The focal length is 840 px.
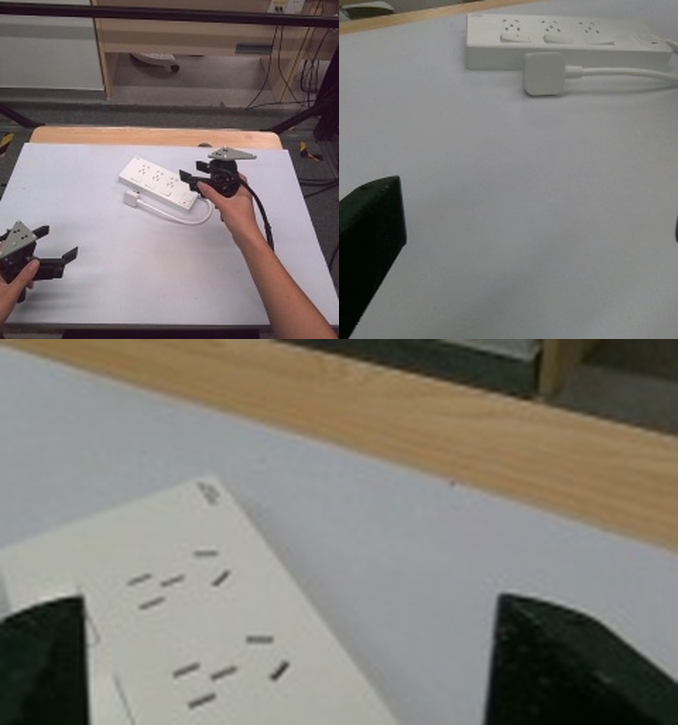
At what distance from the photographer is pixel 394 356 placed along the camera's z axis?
160.1cm

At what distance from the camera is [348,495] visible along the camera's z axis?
0.332 m

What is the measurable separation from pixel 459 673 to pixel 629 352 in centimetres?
146.6

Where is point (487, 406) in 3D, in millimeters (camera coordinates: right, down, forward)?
(67, -58, 413)

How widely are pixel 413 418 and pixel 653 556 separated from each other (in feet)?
0.479

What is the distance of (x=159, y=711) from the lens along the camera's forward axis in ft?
0.725

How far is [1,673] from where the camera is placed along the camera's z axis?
0.083 meters

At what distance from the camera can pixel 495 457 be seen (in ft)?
1.249

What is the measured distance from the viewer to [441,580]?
0.961 ft

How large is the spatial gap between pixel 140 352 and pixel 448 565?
0.263m

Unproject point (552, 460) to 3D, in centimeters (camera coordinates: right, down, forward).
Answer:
(8.9, -2.9, 37.7)

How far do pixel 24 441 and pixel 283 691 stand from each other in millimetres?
219

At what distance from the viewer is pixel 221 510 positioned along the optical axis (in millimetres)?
288

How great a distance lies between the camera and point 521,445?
387 mm

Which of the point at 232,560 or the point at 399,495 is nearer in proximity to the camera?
the point at 232,560

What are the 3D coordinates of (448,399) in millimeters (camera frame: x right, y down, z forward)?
(51, -63, 421)

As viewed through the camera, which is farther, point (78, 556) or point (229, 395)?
point (229, 395)

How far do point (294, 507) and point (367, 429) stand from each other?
88mm

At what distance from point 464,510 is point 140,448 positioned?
14.4 centimetres

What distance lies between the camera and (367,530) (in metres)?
0.315

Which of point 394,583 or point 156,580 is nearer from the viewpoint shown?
point 156,580

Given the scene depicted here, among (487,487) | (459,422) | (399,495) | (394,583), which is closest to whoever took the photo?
(394,583)

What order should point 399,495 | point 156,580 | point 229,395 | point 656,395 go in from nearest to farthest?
point 156,580 → point 399,495 → point 229,395 → point 656,395
